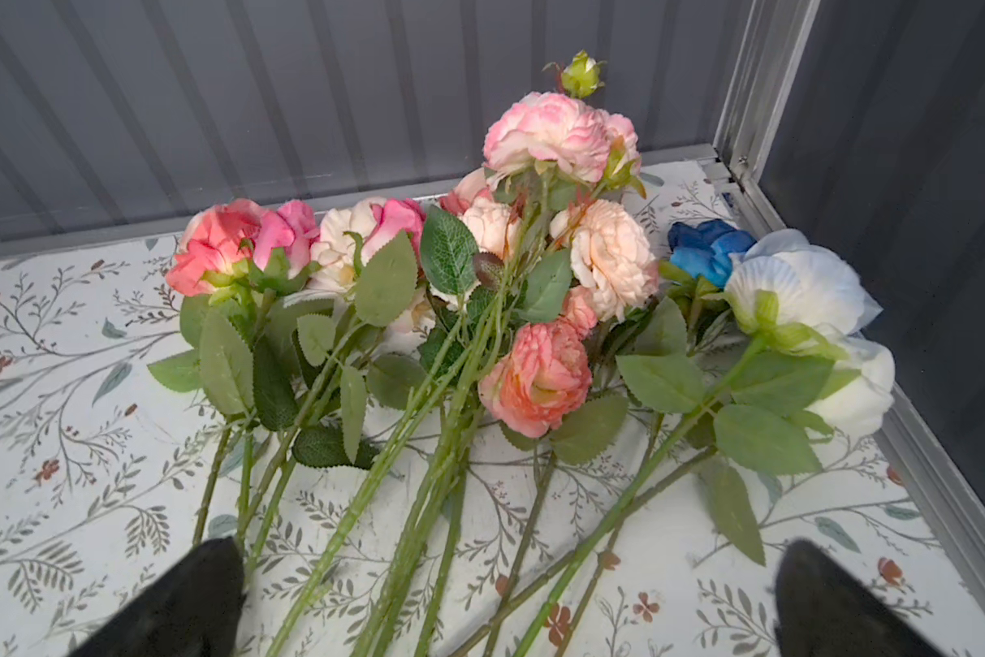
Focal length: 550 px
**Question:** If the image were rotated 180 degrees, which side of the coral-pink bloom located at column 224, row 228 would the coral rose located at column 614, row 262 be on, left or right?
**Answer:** left

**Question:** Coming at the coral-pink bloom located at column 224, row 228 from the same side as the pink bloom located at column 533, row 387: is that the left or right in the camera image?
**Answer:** right

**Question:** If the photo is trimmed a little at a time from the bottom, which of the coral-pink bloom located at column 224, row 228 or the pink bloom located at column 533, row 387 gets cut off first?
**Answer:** the pink bloom

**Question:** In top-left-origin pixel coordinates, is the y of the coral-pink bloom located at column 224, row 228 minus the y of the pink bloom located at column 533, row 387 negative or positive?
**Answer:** negative

